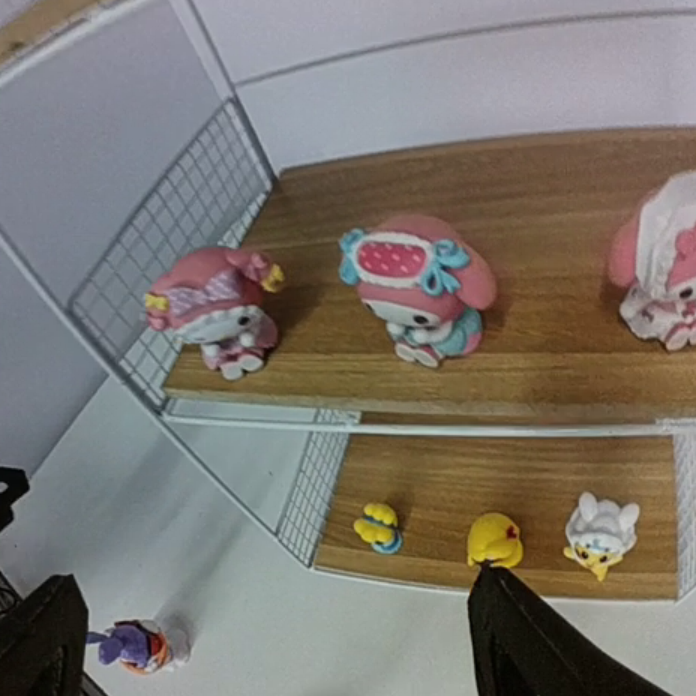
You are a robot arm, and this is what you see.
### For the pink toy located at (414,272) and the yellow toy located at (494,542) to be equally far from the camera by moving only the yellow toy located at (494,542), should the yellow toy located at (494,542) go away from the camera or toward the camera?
Toward the camera

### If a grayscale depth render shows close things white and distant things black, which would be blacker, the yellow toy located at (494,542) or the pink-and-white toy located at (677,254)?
The yellow toy

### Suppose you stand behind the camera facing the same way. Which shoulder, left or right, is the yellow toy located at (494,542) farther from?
Left

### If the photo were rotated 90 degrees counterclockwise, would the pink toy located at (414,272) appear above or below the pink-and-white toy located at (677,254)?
Below

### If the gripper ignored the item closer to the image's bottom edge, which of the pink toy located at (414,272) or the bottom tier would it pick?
The pink toy

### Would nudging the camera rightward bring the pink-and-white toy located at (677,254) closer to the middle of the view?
Yes

